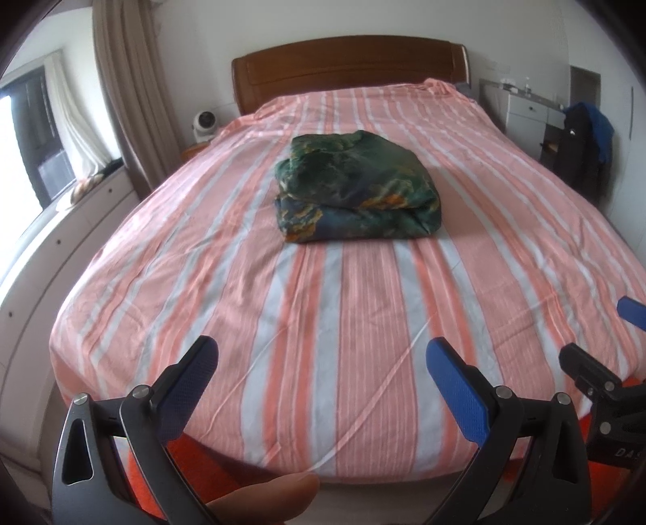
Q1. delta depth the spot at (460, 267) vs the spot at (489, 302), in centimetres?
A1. 5.3

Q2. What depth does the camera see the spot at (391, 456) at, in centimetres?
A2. 18.8

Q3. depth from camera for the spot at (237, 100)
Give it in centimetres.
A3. 160.0

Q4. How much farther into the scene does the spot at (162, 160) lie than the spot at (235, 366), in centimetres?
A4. 146.8

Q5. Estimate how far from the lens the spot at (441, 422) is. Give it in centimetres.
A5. 19.6

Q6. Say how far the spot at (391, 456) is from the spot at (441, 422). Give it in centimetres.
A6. 6.1

